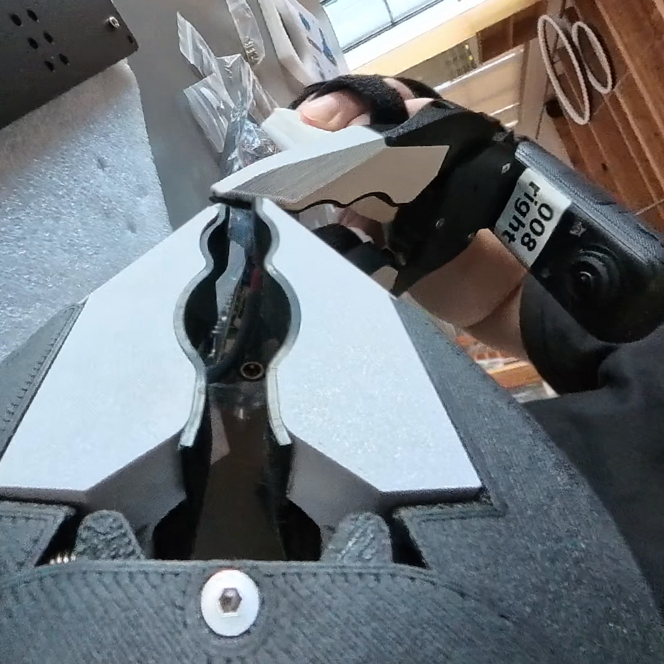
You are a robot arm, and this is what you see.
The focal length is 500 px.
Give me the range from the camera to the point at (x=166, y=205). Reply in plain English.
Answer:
Depth: 0.204 meters.
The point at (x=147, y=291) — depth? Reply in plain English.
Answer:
It's 0.093 meters away.
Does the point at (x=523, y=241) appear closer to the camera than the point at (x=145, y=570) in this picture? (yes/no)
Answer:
no
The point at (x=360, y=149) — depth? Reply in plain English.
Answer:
I'd say 0.169 meters.
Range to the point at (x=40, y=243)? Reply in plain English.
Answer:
The camera is 0.130 meters from the point at (x=40, y=243).
